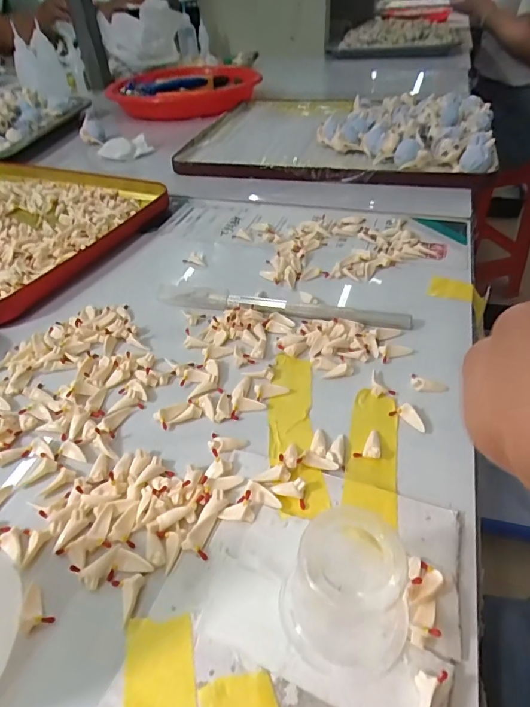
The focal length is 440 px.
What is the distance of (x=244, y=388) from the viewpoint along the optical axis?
0.211 metres

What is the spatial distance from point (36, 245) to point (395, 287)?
0.840ft

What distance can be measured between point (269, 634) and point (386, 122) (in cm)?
44.8

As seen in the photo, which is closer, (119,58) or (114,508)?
(114,508)

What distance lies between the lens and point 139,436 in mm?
198

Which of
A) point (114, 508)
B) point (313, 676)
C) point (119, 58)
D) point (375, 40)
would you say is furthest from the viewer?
point (375, 40)

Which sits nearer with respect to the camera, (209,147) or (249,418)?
(249,418)

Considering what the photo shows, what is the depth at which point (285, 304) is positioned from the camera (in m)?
0.254

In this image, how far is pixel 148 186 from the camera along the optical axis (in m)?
0.392

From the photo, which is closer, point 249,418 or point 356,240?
point 249,418

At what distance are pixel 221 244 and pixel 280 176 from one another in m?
0.121

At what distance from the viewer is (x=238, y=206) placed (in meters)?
0.375

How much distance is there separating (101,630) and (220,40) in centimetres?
115.5

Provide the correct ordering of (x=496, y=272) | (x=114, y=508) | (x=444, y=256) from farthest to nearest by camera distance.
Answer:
(x=496, y=272), (x=444, y=256), (x=114, y=508)

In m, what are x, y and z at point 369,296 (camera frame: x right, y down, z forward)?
(0.064, -0.034, 0.268)

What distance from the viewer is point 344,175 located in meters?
0.389

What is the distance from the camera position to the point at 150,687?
12.5cm

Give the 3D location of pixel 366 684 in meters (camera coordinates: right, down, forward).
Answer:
(0.028, 0.091, 0.122)

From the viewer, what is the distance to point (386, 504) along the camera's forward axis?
164mm

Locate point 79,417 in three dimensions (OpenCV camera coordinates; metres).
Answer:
(-0.085, 0.029, 0.202)

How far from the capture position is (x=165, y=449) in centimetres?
19.3

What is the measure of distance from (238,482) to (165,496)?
0.028 metres

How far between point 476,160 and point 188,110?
0.390 metres
